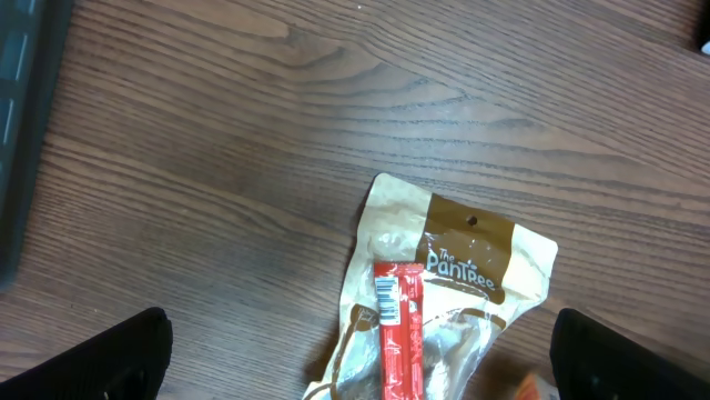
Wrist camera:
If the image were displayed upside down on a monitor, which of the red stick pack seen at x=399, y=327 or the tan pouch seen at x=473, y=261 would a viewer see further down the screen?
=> the tan pouch
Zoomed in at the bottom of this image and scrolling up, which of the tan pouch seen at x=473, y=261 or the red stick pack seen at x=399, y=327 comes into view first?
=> the red stick pack
